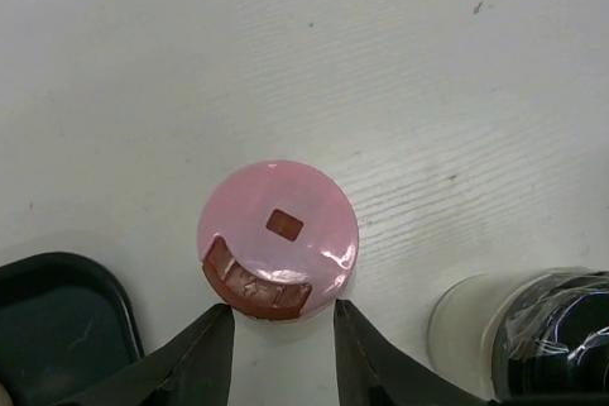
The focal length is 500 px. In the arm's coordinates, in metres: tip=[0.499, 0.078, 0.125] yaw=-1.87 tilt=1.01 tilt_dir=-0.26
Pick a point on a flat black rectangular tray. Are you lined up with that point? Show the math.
Flat black rectangular tray: at (20, 309)
Where the gripper would land if lowered vertically: (282, 314)
Offset right in the image ≈ -0.146 m
Offset up in the image ≈ 0.005 m
Image right, in the arm's axes = (cos(yaw), sin(yaw)) = (cos(-1.87), sin(-1.87)) = (-0.295, -0.956)
Image up, in the arm's axes = (-sin(yaw), cos(yaw)) = (0.956, -0.295)
Move = offset right * image right + offset up * image up = -0.146 * (-0.295, -0.956) + 0.005 * (0.956, -0.295) = (0.048, 0.138) m
Target = tip + move = (0.499, 0.078) + (0.048, 0.138) = (0.547, 0.216) m
Length of the move = sqrt(0.048^2 + 0.138^2) = 0.146 m
Lined up (within 0.02 m)? 0.146 >= 0.02, so no
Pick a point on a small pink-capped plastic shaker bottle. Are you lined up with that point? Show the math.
Small pink-capped plastic shaker bottle: at (278, 239)
Where the gripper would land if lowered vertically: (282, 314)
Offset right in the image ≈ 0.000 m
Offset up in the image ≈ 0.021 m
Image right, in the arm's axes = (cos(yaw), sin(yaw)) = (cos(-1.87), sin(-1.87)) = (-0.295, -0.956)
Image up, in the arm's axes = (-sin(yaw), cos(yaw)) = (0.956, -0.295)
Move = offset right * image right + offset up * image up = 0.000 * (-0.295, -0.956) + 0.021 * (0.956, -0.295) = (0.020, -0.006) m
Target = tip + move = (0.499, 0.078) + (0.020, -0.006) = (0.519, 0.072) m
Length of the move = sqrt(0.020^2 + (-0.006)^2) = 0.021 m
Lined up (within 0.02 m)? 0.021 >= 0.02, so no
